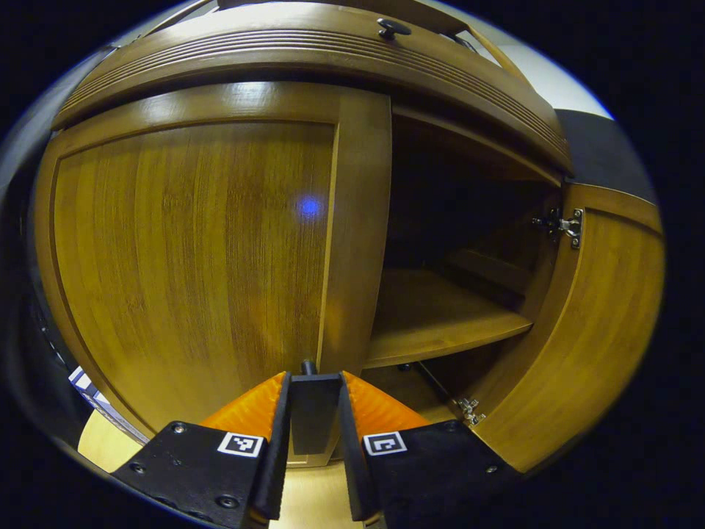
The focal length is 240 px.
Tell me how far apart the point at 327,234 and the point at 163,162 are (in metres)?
0.101

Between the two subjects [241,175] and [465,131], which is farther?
[465,131]

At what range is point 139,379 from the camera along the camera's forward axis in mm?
109

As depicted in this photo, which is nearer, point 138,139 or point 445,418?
point 138,139

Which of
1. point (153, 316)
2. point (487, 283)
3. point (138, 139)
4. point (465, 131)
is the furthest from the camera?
point (487, 283)

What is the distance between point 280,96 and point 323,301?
13.4cm

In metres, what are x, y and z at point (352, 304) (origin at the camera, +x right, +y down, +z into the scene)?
(0.001, 0.028, 0.143)

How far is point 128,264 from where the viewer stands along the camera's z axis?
0.288 feet

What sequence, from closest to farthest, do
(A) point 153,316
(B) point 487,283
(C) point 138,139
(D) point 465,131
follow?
(C) point 138,139, (A) point 153,316, (D) point 465,131, (B) point 487,283

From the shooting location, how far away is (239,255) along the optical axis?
111mm

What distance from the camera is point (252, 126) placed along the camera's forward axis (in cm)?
9.0

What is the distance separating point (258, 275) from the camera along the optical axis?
0.119 meters

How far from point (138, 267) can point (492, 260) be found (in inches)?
16.16

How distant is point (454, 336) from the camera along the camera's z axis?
0.211m

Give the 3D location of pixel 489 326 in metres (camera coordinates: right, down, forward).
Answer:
(0.164, 0.080, 0.235)

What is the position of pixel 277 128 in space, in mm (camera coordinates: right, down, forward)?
(-34, -78, 94)

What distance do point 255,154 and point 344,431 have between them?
147 millimetres

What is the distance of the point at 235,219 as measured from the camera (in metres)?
0.104

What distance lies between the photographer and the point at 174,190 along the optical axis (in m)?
0.087

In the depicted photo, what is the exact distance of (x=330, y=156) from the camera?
10.9cm

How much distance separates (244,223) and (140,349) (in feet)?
0.428

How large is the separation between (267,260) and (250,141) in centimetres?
7.2

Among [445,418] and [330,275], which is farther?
[445,418]
